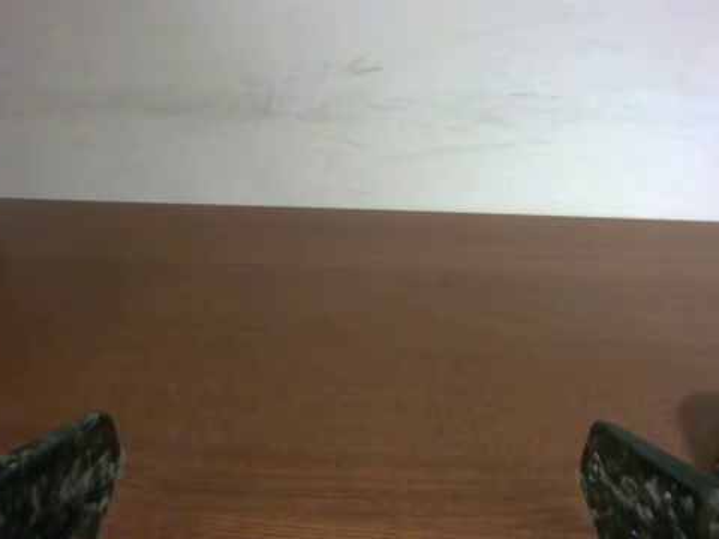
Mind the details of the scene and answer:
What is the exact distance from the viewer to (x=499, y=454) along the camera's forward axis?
0.30m

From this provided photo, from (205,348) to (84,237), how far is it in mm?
275

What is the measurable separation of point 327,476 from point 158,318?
0.726 feet

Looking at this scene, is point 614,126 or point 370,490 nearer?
point 370,490

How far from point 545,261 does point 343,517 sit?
355 millimetres

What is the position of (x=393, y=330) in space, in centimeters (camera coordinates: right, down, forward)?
(2.8, 5.1, 40.8)

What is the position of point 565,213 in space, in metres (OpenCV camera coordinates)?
(0.259, -0.071, 0.610)

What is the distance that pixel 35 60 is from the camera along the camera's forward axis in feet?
1.84

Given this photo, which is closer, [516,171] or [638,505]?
[638,505]

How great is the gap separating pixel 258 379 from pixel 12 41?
1.675 ft

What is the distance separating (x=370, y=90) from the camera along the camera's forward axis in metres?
0.55

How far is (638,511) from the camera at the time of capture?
8.0 cm

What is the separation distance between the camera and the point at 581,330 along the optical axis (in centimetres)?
41.1

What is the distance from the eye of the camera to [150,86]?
1.856 ft

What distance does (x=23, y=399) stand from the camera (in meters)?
0.34

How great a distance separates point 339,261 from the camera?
1.676ft

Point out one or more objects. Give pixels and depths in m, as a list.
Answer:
- white wall (375,90): 0.553 m

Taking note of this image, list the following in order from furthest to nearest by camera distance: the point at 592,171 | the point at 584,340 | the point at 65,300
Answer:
the point at 592,171 > the point at 65,300 > the point at 584,340
